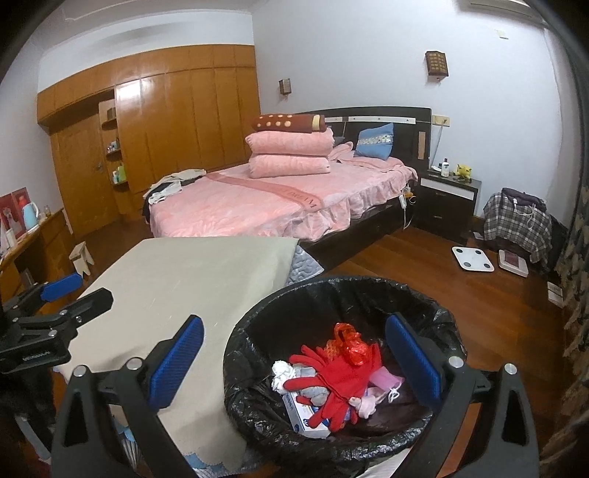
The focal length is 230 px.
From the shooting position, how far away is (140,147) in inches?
92.86

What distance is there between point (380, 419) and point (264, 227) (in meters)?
0.82

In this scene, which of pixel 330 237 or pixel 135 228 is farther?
pixel 135 228

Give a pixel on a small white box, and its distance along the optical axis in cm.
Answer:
(302, 416), 29.2 cm

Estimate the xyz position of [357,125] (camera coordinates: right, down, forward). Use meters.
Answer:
(0.658, -1.325, 2.059)

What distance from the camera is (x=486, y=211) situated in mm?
1263

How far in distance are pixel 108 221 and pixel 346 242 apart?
363.2 centimetres

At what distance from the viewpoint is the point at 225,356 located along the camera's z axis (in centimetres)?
28.4

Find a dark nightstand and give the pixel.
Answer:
[445, 202]

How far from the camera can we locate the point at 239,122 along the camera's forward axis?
10.470 feet

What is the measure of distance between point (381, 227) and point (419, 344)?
1.53 metres

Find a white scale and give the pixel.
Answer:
(473, 259)

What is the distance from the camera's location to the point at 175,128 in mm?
2580

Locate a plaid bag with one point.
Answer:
(515, 221)

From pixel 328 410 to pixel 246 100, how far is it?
13.126 ft

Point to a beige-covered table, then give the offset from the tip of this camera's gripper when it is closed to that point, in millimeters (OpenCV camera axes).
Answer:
(191, 279), offset (-240, 31, 357)

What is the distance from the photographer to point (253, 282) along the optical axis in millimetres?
463

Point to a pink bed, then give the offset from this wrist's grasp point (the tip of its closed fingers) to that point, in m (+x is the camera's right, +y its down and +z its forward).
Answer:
[280, 206], offset (-0.068, -0.243, 0.904)

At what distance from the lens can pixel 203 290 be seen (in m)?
0.45

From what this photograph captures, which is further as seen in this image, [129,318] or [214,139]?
[214,139]

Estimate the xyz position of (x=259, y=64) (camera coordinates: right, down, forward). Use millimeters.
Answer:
(-592, -3148, 2814)

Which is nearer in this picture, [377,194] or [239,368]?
[239,368]

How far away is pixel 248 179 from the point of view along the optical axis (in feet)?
5.22
